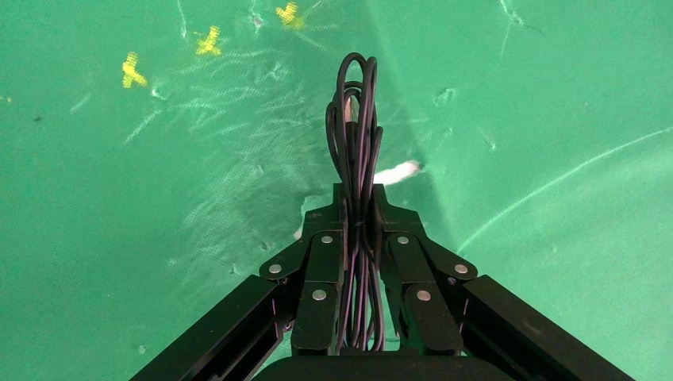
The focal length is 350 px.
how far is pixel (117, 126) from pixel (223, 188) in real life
6.3 cm
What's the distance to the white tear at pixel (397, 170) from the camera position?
19.5 cm
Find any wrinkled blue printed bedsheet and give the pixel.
I can't see the wrinkled blue printed bedsheet here.
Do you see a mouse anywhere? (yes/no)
no
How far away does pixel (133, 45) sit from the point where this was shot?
18.2 cm
